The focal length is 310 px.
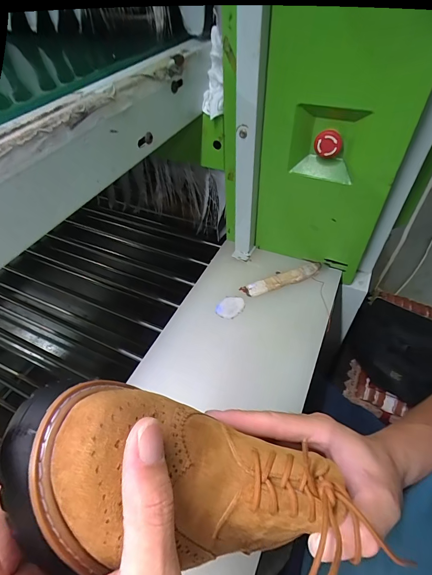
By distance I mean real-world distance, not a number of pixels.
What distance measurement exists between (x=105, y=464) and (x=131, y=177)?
617mm

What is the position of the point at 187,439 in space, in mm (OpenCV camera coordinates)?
(-17, 90, 184)

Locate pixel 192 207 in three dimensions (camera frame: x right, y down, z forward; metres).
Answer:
(-0.049, -0.169, 0.654)

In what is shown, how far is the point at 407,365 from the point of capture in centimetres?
60.3

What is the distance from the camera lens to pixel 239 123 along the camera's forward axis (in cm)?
43.9

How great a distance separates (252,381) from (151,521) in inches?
13.82

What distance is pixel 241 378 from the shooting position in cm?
47.5

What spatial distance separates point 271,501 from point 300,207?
0.453 m

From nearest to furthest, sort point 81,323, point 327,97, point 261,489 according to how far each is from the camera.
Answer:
point 261,489
point 327,97
point 81,323

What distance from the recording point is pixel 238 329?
50.0cm

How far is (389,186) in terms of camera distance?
1.455ft

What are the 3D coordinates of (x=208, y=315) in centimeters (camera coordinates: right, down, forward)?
(-1.3, 4.7, 52.1)

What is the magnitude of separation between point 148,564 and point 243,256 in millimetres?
518

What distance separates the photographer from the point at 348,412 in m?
0.601

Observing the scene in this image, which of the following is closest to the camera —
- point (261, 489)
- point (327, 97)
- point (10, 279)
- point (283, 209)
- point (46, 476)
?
point (46, 476)

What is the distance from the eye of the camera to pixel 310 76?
323 mm

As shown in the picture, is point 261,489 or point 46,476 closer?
point 46,476

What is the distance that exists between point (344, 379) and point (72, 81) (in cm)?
82.4

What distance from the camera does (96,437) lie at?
0.468 ft

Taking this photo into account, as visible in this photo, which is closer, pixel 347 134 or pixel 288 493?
pixel 288 493

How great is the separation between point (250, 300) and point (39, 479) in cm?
42.4

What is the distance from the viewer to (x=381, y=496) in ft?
0.721

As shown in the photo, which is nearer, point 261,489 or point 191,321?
point 261,489
